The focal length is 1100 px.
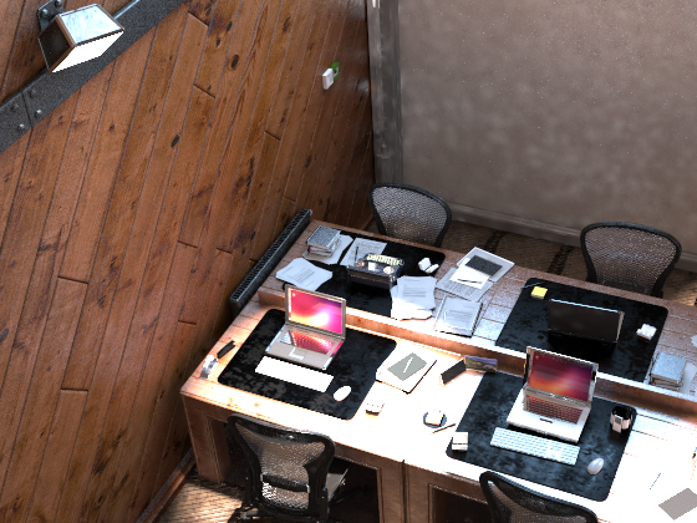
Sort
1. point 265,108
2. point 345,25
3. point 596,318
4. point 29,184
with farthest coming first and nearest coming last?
point 345,25, point 265,108, point 596,318, point 29,184

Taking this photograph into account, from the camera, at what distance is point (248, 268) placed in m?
6.89

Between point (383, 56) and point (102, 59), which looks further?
point (383, 56)

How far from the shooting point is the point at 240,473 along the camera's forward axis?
6630mm

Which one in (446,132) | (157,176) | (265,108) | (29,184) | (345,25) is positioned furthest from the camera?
(446,132)

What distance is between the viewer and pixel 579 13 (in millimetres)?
7144

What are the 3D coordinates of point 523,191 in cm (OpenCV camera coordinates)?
(128, -51, 815)

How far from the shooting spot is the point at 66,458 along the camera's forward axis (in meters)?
5.48

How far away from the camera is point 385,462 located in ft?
18.9

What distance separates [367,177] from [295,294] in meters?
2.22

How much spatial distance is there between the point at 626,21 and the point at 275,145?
234cm

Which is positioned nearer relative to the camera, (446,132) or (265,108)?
(265,108)

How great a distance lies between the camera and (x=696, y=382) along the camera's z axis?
19.7 ft

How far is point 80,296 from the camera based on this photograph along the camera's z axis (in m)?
5.29

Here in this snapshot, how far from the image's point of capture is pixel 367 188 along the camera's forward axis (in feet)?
27.8

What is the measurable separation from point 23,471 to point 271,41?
2877mm

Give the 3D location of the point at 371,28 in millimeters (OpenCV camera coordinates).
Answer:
(158, -1614, 7746)

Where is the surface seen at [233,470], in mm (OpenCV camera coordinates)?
(-701, 1269, 6653)

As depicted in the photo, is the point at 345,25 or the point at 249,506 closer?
the point at 249,506

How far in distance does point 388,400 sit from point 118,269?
1628mm

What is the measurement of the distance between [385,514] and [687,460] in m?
1.63

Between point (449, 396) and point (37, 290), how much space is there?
2.30 meters

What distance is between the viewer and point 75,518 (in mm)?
5668
